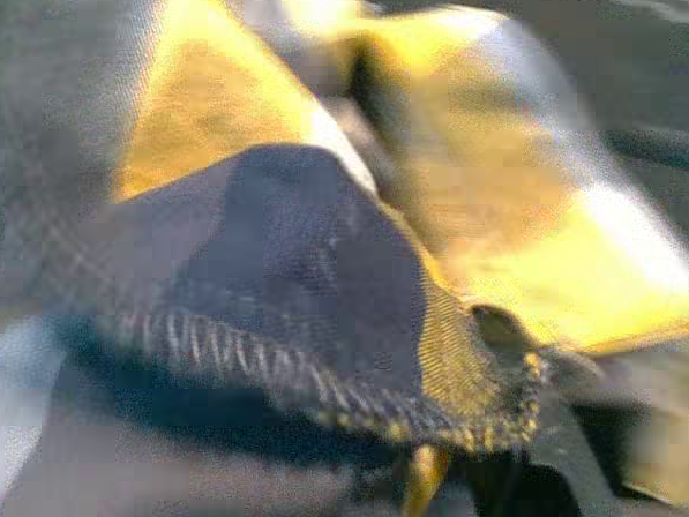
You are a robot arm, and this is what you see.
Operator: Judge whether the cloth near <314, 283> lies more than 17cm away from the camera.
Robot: No
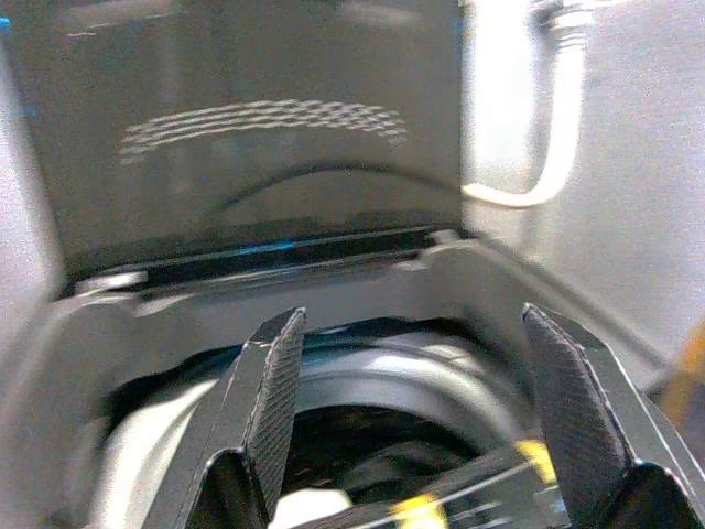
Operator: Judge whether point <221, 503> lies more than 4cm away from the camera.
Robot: Yes
